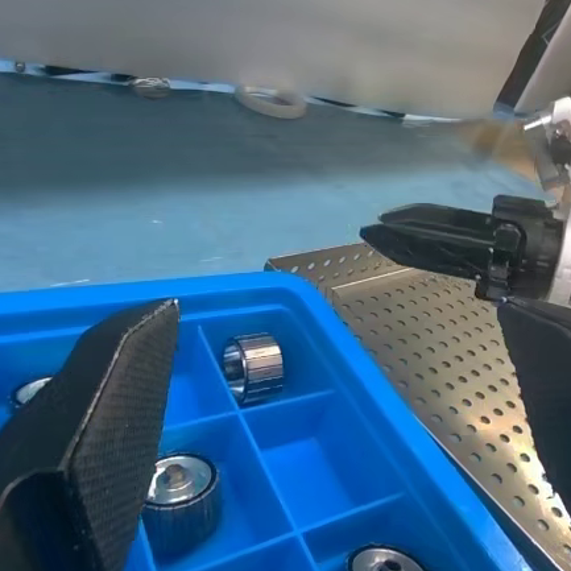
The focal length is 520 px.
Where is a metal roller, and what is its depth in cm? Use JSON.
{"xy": [181, 516], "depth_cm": 19.0}
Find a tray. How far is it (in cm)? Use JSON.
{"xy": [330, 470], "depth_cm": 24.2}
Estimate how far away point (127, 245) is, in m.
0.365
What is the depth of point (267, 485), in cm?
19.8
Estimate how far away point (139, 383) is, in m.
0.082
